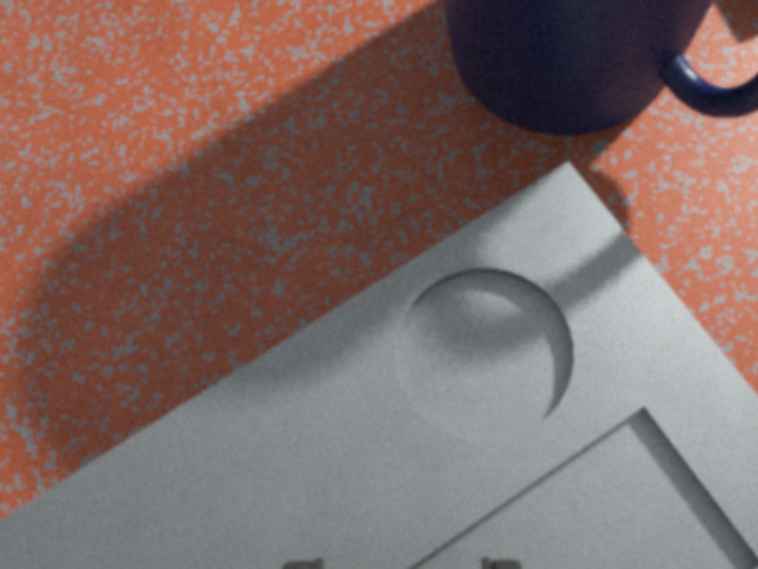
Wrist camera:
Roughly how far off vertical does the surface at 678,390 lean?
90 degrees

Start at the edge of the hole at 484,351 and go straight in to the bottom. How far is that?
0.5 cm

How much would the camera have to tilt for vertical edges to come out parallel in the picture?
69 degrees

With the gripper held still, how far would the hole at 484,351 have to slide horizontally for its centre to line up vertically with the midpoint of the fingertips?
6.2 cm

